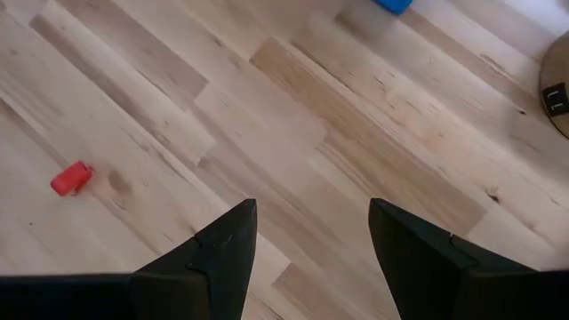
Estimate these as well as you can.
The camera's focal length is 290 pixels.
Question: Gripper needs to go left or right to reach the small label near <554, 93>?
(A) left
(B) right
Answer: (B)

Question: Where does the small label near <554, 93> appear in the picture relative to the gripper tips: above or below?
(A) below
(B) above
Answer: (B)

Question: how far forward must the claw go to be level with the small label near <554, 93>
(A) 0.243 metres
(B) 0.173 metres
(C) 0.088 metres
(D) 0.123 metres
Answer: (B)

